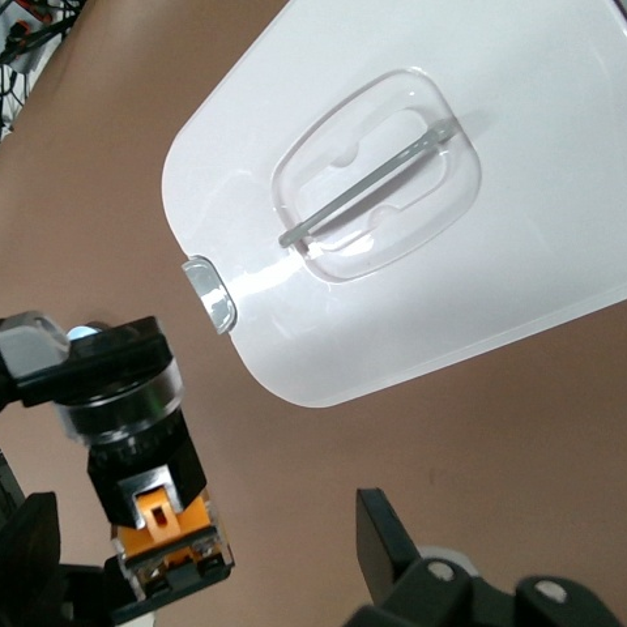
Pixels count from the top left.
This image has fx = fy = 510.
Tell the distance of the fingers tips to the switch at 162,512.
I'd put it at 0.038 m.
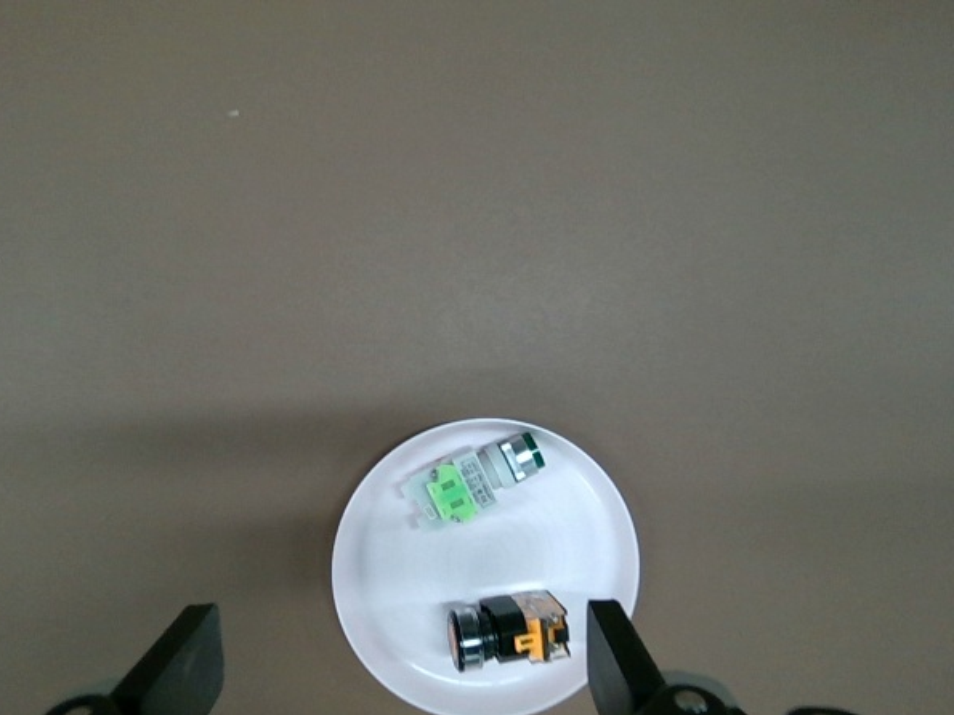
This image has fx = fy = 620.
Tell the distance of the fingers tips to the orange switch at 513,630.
I'd put it at 0.210 m.
